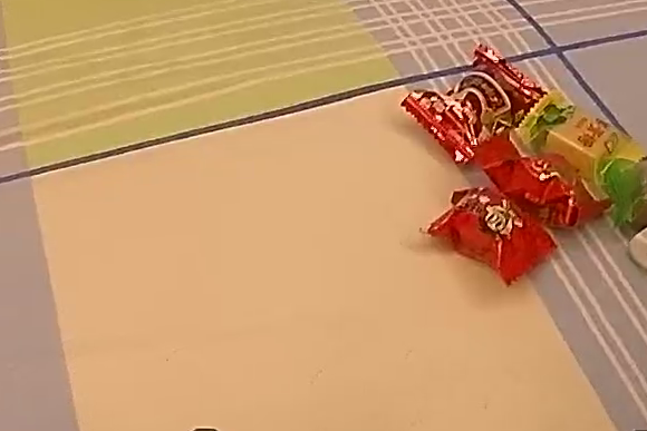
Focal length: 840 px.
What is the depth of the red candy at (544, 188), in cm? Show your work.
True span ≈ 4.7 cm
Edges: (476, 147), (593, 218)
Span in the image = sqrt((593 - 476)^2 + (218 - 147)^2) = 137 px
Distance = focal length * true span / span in the image = 840 * 4.7 / 137 = 28.8 cm
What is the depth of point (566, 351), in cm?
25.3
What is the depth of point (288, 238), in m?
0.27
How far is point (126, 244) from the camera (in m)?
0.26
